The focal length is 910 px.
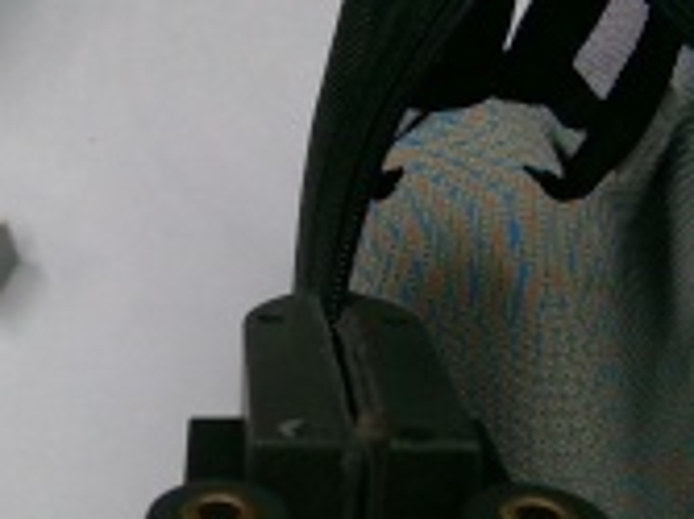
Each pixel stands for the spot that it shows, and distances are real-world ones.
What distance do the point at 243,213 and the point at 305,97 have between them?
0.154ft

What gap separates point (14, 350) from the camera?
0.713ft

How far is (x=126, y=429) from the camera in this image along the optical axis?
20.6cm

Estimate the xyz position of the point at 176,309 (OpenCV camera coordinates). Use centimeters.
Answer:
(-4.4, 1.3, 22.6)

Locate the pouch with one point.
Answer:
[621, 317]

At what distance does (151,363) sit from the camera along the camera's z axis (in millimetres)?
217

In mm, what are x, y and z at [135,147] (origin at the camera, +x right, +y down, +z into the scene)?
(-62, -32, 258)

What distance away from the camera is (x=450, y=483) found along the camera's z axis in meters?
0.08

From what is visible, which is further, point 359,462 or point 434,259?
point 434,259

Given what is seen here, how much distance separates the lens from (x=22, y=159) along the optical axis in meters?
0.25

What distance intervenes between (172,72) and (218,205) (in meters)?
0.06

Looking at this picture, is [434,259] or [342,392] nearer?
[342,392]

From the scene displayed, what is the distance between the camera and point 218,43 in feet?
0.93

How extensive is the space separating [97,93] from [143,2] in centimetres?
4.3

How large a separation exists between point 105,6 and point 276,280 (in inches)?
4.91

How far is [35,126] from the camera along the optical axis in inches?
10.33

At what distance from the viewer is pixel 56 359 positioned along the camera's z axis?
0.22 meters
